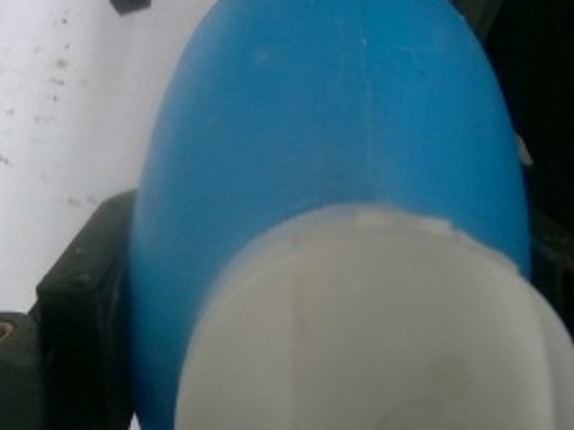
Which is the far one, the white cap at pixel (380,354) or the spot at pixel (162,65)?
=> spot at pixel (162,65)
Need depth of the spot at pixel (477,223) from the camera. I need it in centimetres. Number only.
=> 7.6
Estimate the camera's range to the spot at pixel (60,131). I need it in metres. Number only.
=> 0.301
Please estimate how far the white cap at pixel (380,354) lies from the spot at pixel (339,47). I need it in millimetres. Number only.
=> 43
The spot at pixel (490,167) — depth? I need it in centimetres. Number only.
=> 8.0
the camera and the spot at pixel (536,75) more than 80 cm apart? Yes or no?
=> no
